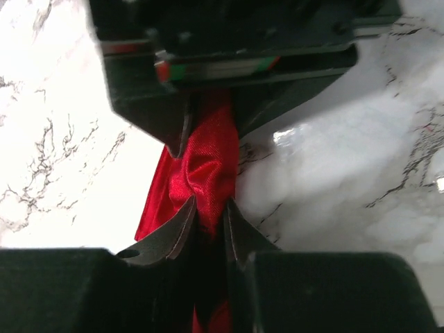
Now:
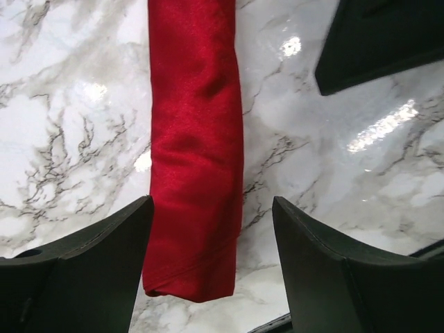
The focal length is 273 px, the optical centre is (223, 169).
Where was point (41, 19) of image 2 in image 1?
[45, 20]
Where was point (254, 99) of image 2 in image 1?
hidden
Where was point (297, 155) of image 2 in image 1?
[260, 169]
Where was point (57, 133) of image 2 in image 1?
[49, 127]
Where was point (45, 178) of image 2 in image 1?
[38, 169]
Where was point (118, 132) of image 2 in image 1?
[92, 129]
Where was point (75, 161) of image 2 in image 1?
[60, 155]
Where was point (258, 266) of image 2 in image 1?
hidden
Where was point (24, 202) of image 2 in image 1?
[23, 189]
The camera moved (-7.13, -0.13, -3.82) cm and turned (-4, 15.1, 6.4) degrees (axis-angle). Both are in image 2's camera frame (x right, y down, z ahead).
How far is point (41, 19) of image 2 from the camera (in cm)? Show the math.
Match in image 1: (45, 20)
Lens distortion: small
Without the rotation = (45, 20) rotated by (4, -15.1, -6.4) degrees = (-120, -19)
Disparity in x = -120 - 41 = -161 px
Pixels from centre = -120 - 223 = -343 px
Depth = (focal length × move right - pixels from centre × move ahead) / disparity = (273 × (-7.13) - (-343) × (-3.82)) / (-161) = (-1946.49 - 1310.26) / (-161) = -3256.75 / (-161) = 20.2 cm
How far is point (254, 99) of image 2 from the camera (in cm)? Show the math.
Match in image 1: hidden, so can't triangulate
Depth by eye ≈ 18.5 cm
